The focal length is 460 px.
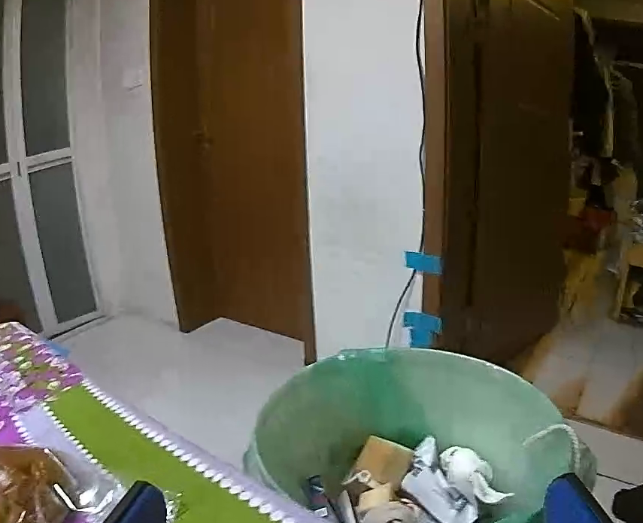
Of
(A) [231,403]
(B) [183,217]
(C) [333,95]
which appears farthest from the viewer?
(B) [183,217]

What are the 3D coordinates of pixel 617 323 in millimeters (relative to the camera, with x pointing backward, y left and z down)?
(-2155, -1625, 268)

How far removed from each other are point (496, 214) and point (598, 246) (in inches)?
103.11

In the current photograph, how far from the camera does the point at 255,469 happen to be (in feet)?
0.94

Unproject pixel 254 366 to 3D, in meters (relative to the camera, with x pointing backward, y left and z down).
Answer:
(-1.902, 0.286, 0.437)

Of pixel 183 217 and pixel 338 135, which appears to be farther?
pixel 183 217

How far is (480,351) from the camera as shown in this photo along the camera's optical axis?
1.65 meters

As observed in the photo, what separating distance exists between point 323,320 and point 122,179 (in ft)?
4.72

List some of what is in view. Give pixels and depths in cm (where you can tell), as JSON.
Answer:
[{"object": "green plastic bag", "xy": [406, 388], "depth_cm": 43.7}, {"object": "clear plastic wrapper", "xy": [11, 505]}, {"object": "tan cardboard box", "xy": [383, 456], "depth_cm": 41.5}]

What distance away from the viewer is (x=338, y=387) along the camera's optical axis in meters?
0.43

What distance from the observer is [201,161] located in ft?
7.25

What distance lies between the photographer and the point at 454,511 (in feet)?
1.08

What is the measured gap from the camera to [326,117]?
1461 mm

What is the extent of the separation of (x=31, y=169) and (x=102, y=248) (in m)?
0.65

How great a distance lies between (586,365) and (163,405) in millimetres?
1789

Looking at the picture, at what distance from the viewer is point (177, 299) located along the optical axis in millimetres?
2263

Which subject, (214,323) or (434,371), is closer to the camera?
(434,371)

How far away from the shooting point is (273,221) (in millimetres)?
2008
